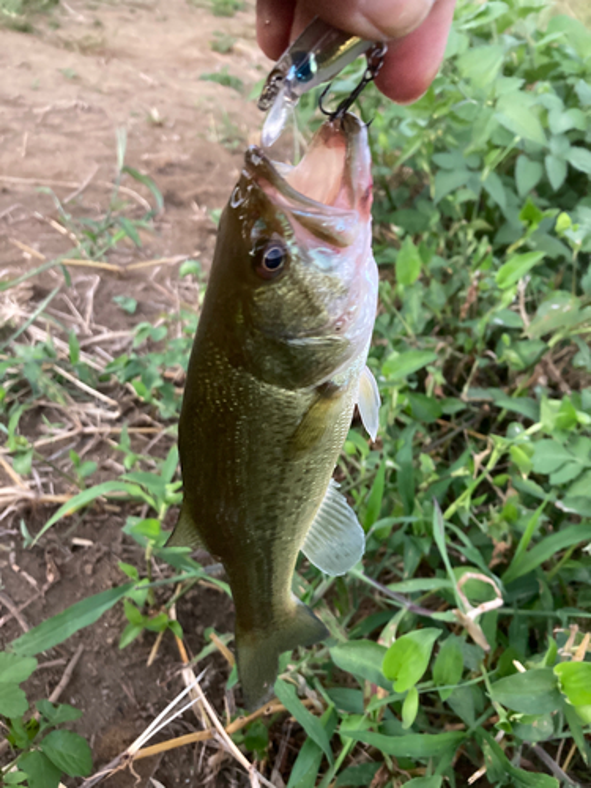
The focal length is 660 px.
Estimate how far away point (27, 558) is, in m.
0.40
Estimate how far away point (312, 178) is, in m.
0.24
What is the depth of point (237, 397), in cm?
24.7
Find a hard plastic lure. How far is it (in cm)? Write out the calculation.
Pixel: (312, 71)
Edge pixels: (262, 109), (356, 37)
Size in the image = √((356 − 262)² + (109 − 37)²) = 118 px
Real size ≈ 4.0 cm
Distance from the camera = focal length × real size / size in the image = 660 × 4.0 / 118 = 22.4 cm
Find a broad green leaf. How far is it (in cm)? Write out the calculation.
Pixel: (68, 621)
Edge pixels: (16, 651), (133, 585)
Size in the image = √((133 − 16)² + (651 − 585)²) = 134 px
Real size ≈ 6.6 cm
Distance from the camera = focal length × real size / size in the image = 660 × 6.6 / 134 = 32.5 cm
